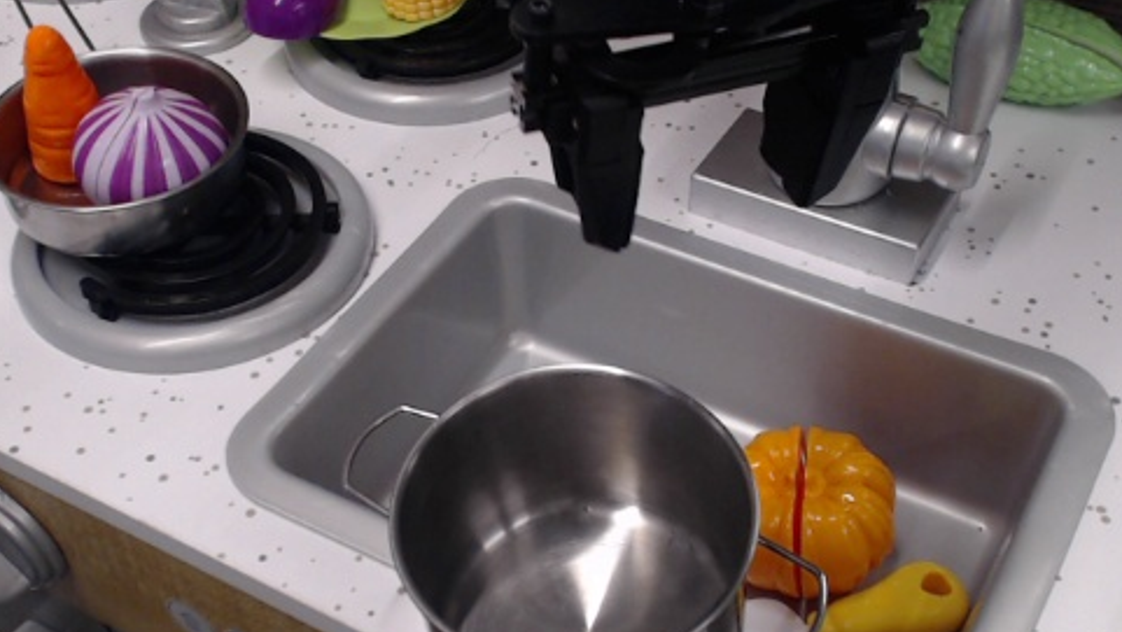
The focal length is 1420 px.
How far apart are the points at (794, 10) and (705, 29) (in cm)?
2.1
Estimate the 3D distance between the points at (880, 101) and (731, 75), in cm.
3.8
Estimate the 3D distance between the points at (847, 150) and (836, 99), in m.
0.02
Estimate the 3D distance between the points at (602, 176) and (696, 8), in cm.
4.4
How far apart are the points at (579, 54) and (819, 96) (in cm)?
6.9
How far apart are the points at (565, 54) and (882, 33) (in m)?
0.07
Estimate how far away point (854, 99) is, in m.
0.33
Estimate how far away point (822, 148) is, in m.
0.35
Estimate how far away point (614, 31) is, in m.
0.30
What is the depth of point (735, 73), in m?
0.32
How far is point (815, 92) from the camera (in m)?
0.34
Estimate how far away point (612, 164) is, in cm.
31.9
